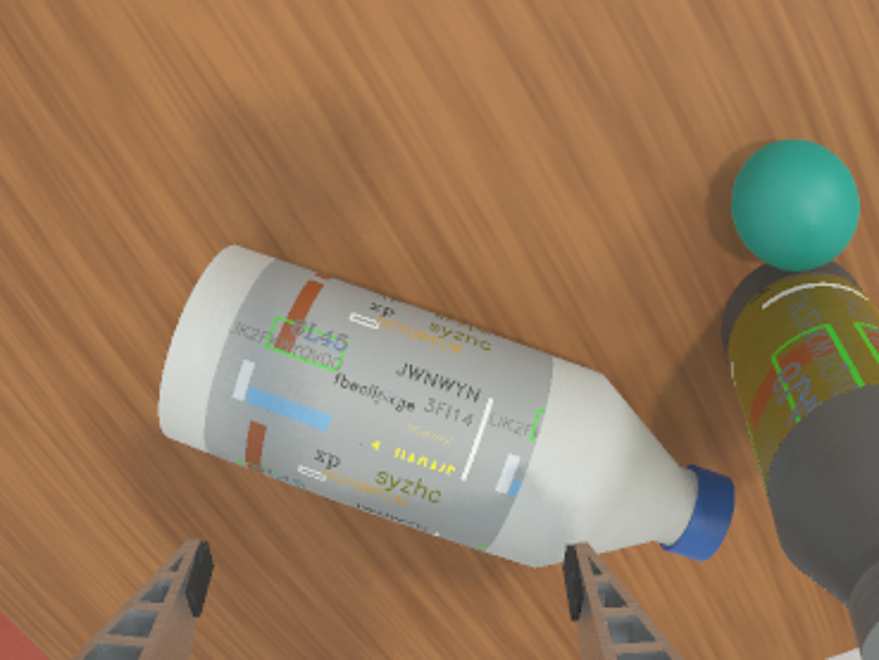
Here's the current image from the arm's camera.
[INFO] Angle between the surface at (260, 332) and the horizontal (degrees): 50°
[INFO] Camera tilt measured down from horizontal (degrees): 61°
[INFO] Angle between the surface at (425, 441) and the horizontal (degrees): 26°
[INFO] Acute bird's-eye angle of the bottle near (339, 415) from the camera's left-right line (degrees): 17°
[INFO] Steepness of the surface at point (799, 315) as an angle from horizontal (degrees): 90°
